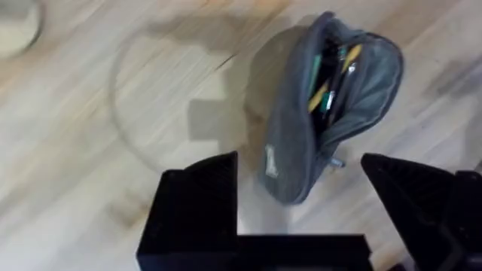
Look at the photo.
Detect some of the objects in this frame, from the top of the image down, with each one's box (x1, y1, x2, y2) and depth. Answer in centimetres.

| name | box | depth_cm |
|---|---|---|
| white round object | [0, 0, 41, 58] | 30.2 |
| gray pencil case | [258, 12, 404, 204] | 29.8 |
| green pen | [309, 54, 322, 97] | 30.7 |

